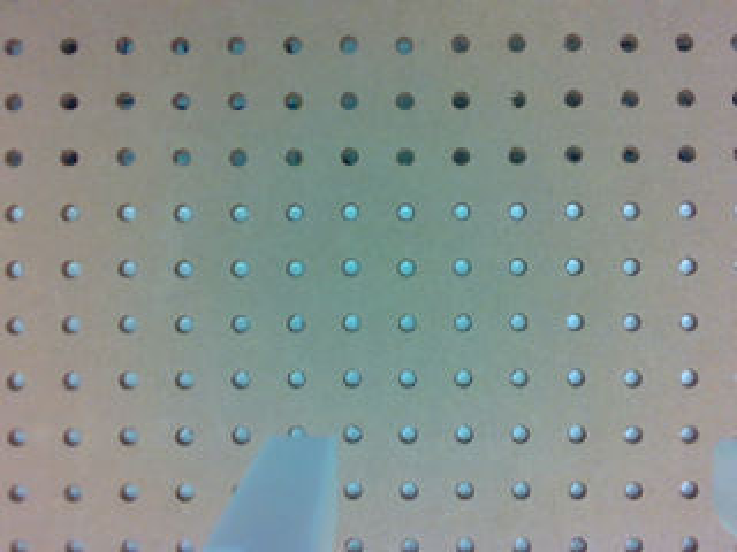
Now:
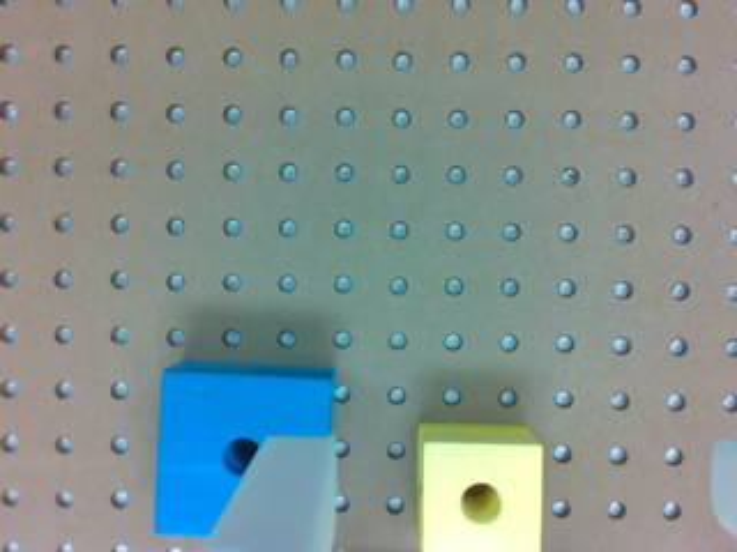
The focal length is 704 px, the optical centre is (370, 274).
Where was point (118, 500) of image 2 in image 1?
out of view
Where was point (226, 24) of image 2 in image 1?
[234, 404]
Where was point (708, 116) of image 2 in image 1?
[710, 484]
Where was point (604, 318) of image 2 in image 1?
out of view
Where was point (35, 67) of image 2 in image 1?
[46, 452]
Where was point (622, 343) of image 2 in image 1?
out of view
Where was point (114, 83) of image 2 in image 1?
[124, 466]
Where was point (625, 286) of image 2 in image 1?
out of view
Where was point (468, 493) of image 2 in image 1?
out of view
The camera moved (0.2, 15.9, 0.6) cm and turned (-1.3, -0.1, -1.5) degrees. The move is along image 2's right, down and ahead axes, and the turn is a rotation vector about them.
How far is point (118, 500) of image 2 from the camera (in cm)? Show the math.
Match in image 1: out of view, so can't triangulate
Estimated depth: about 32.0 cm
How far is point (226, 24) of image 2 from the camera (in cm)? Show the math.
Match in image 1: (234, 404)
Lens distortion: small
Corrected for the turn = (234, 404) rotated by (1.3, 0.1, 1.5) degrees = (233, 384)
Disparity in y = 384 - 24 = 360 px
Pixels from centre = 384 - 274 = 110 px
Depth = (focal length * move down - pixels from centre * move ahead) / disparity = (704 * 15.9 - 110 * 0.6) / 360 = (11193.6 - 66) / 360 = 11127.6 / 360 = 30.9 cm
